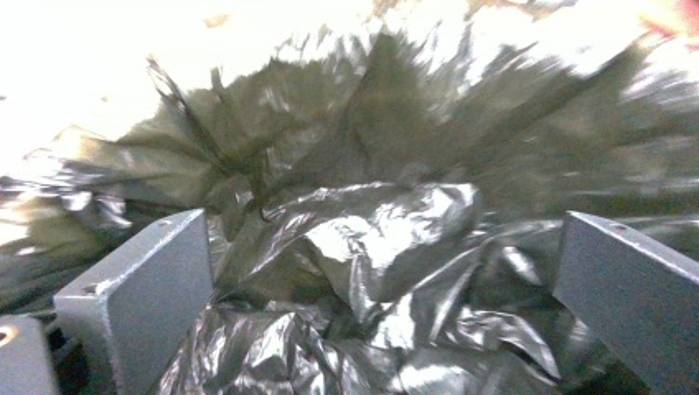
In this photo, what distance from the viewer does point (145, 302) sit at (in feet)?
0.212

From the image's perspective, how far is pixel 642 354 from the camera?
7.0 cm

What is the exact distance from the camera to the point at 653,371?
6.8 centimetres

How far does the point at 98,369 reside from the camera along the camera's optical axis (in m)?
0.057

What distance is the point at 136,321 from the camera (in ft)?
0.204

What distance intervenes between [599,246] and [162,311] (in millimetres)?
92

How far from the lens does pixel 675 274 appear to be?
63 millimetres

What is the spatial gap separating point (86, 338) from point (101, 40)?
0.385m

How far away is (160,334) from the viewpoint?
0.230ft

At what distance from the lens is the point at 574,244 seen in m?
0.084

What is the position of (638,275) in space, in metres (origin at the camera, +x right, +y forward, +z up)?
(0.057, 0.069, -0.015)

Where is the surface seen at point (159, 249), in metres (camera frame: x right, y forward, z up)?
(-0.036, 0.068, -0.010)

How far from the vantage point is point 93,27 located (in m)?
0.345

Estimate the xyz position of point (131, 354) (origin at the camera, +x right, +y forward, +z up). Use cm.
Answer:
(-3.8, 6.1, -2.7)
